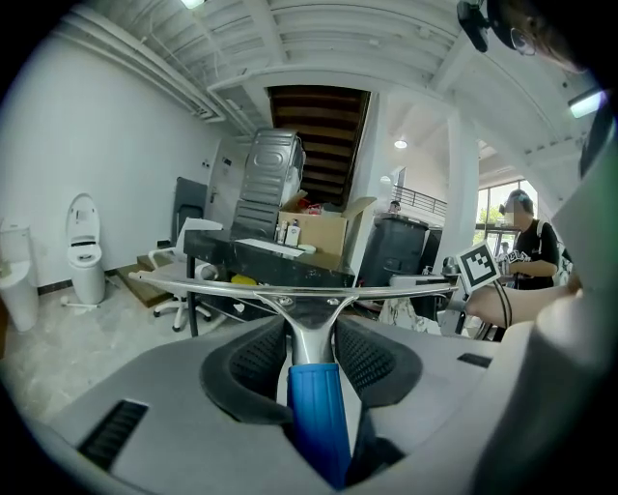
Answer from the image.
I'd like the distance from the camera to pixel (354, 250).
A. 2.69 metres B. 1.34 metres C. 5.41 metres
B
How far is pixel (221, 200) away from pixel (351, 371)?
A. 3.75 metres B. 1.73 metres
A
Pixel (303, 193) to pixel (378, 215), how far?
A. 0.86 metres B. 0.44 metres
A
